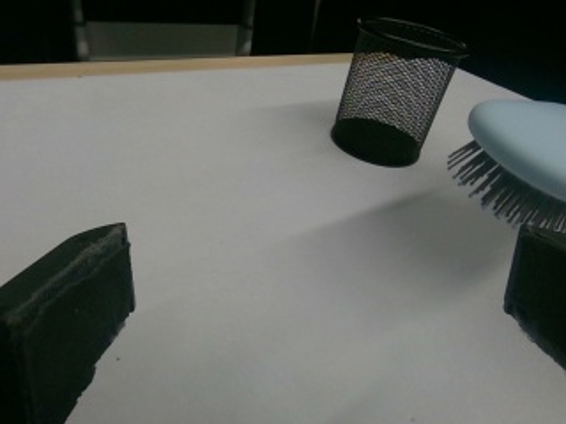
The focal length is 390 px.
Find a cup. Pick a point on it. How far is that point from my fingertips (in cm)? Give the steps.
Where the fingertips would meet: at (317, 237), depth ≈ 11.4 cm
Cup: at (407, 57), depth ≈ 27.4 cm
Forward = object depth - fingertip depth = 27.4 - 11.4 = 16.0 cm
Right of the fingertips ≈ 7.9 cm
Down from the fingertips ≈ -11.9 cm
Total distance = √(forward² + right² + down²) = √(16.0² + 7.9² + (-11.9)²) = 21.4 cm
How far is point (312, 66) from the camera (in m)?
0.514
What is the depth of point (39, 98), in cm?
31.1
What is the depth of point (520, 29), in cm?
105.8
